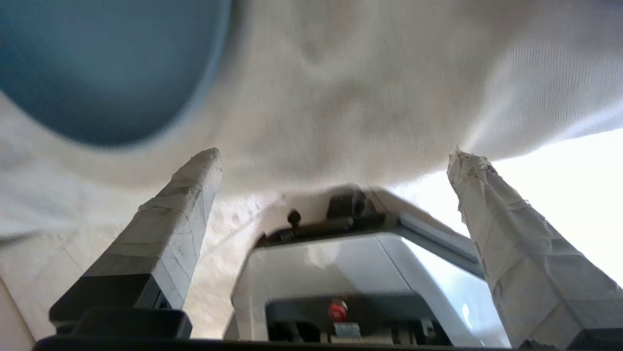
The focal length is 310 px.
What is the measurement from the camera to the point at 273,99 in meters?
0.17

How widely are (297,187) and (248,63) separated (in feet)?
0.26

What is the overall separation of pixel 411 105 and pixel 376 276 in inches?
14.50

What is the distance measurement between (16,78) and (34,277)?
5.448 feet

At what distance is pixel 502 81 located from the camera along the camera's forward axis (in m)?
0.12

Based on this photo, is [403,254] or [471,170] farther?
[403,254]

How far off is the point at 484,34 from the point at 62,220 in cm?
36.3

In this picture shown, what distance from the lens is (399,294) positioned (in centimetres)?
45.9

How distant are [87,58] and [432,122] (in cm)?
21.7

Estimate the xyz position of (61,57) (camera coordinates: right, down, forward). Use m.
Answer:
(-0.169, -0.079, 0.205)

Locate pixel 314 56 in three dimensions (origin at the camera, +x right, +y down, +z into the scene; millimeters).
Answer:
(0, -59, 153)

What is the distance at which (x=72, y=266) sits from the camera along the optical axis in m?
1.23

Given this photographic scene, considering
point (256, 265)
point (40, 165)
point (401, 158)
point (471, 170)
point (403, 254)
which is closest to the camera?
point (471, 170)

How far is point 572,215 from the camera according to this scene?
0.60m

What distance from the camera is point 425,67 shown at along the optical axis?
0.434 ft

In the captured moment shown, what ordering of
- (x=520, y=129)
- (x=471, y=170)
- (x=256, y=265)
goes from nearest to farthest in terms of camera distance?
1. (x=471, y=170)
2. (x=520, y=129)
3. (x=256, y=265)

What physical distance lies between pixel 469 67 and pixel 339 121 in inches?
2.62

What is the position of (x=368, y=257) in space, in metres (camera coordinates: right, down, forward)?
(0.080, 0.118, 0.459)

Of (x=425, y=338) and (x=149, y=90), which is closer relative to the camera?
(x=149, y=90)

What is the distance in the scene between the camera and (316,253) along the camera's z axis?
1.610ft

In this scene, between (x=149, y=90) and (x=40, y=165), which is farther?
(x=40, y=165)

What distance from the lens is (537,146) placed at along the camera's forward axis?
15.3 centimetres

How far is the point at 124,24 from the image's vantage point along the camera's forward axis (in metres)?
0.18
